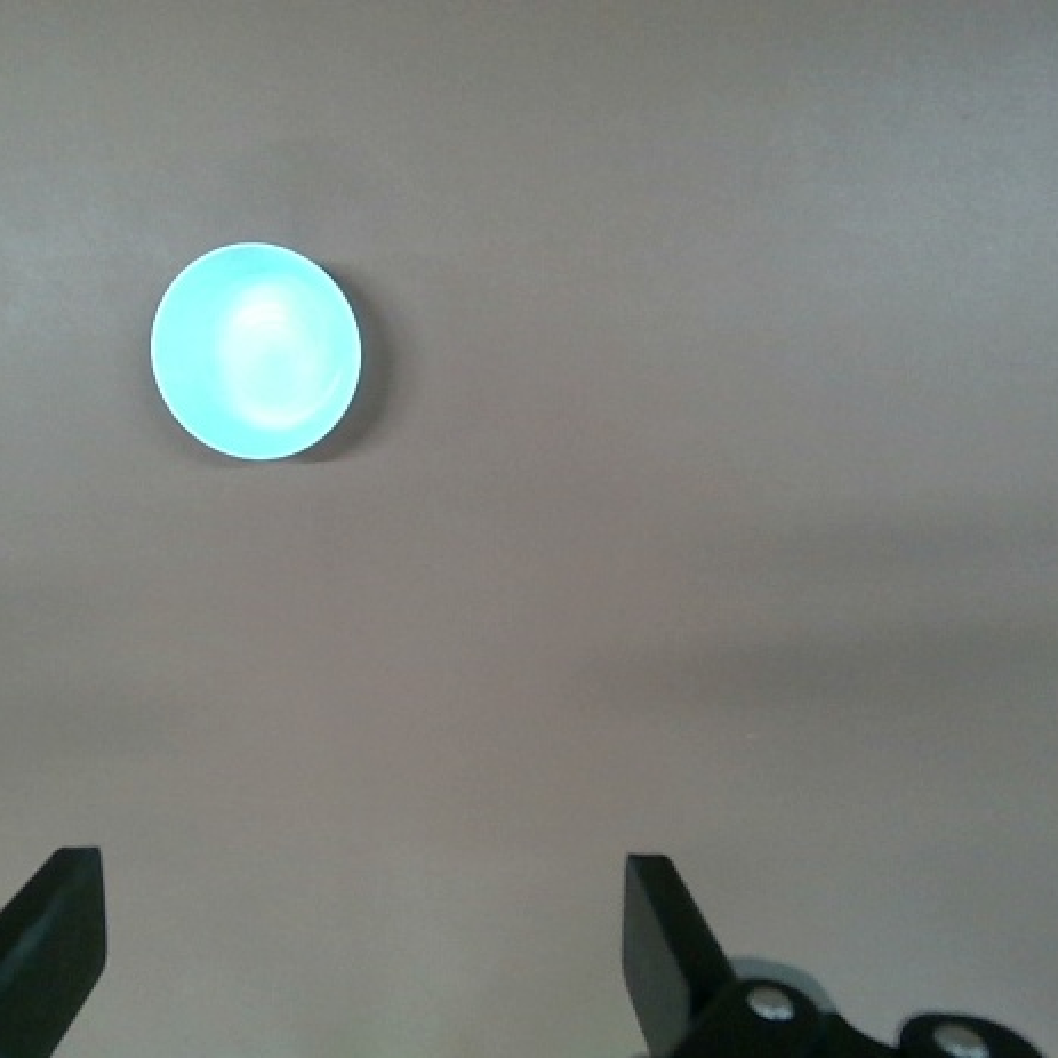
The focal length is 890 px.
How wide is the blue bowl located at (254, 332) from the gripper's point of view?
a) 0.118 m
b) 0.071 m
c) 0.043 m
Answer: a) 0.118 m
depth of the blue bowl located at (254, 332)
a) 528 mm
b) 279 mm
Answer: a) 528 mm
